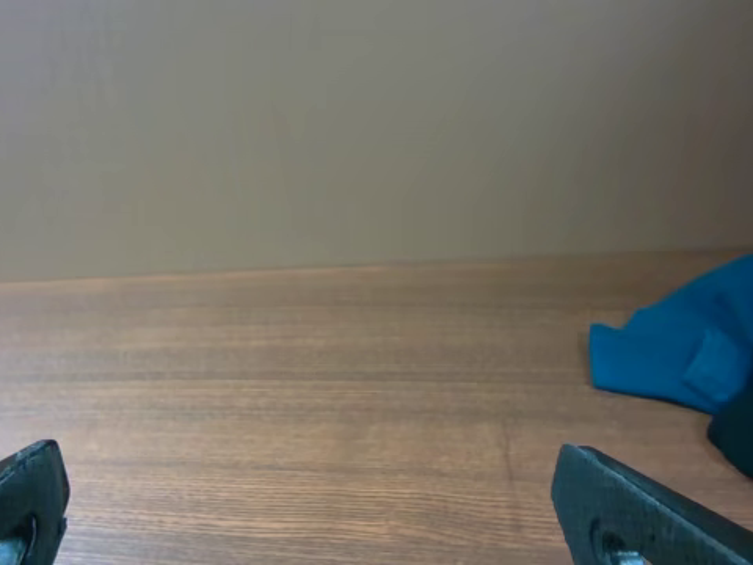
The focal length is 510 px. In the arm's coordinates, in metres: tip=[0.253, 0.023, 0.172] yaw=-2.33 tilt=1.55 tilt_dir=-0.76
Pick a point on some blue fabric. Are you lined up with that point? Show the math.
Blue fabric: pixel (676, 358)
Spot straight below the gripper: below the picture
Error right in the picture ≈ 0.259 m
Error up in the picture ≈ 0.256 m
Picture right, in the arm's axes = (cos(yaw), sin(yaw)) = (cos(-2.33), sin(-2.33)) = (-0.688, -0.725)
Picture up, in the arm's axes = (-sin(yaw), cos(yaw)) = (0.725, -0.688)
Move = error right × picture right + error up × picture up = 0.259 × (-0.688, -0.725) + 0.256 × (0.725, -0.688) = (0.007, -0.364) m
Goal = tip + move = (0.253, 0.023) + (0.007, -0.364) = (0.260, -0.341) m
Length of the move = √(0.007² + (-0.364)²) = 0.364 m
Lined up (within 0.02 m)? 0.364 ≥ 0.02, so no
